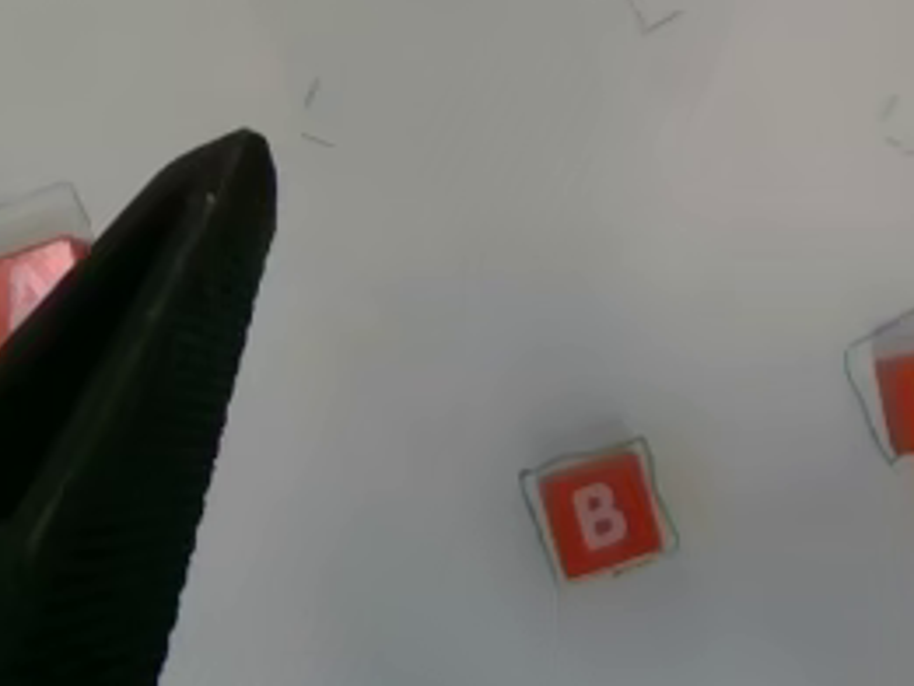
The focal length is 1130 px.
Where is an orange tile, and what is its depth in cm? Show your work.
Pixel: (597, 495)
Edges: (547, 531), (654, 499)
Size in the image = sqrt((654 - 547)^2 + (531 - 499)^2) = 112 px
Real size: about 3.2 cm
Distance = focal length * real size / size in the image = 1130 * 3.2 / 112 = 32.3 cm
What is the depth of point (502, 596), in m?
0.334
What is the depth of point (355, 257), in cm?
33.8
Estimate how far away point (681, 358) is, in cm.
35.2
